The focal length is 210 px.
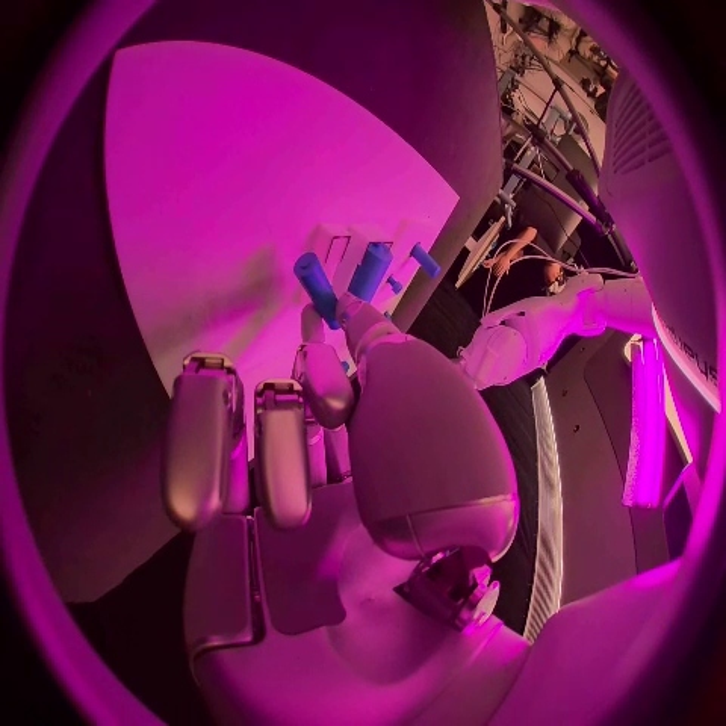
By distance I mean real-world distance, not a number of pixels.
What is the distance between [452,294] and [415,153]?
254.0cm

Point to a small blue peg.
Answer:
[315,282]

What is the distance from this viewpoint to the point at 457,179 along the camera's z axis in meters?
0.22

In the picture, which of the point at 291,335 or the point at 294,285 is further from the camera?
the point at 291,335

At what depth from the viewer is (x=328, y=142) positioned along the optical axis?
7.9 cm

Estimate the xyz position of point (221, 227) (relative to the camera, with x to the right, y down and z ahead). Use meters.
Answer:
(-0.060, -0.047, 0.070)

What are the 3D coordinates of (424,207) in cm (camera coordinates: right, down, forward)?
(7.6, -14.2, 20.2)

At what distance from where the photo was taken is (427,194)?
186 millimetres

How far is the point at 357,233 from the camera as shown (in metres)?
0.13

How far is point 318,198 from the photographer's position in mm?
100

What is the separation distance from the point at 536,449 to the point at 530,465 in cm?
35.8

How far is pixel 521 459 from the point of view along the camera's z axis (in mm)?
1504

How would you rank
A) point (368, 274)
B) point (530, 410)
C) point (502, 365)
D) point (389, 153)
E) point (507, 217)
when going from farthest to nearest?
point (530, 410)
point (507, 217)
point (502, 365)
point (368, 274)
point (389, 153)

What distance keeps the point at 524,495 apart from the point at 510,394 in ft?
3.38

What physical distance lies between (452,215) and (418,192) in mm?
187

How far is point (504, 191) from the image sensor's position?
0.88 meters

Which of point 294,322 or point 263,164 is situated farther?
point 294,322

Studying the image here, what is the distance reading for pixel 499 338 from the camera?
0.985ft
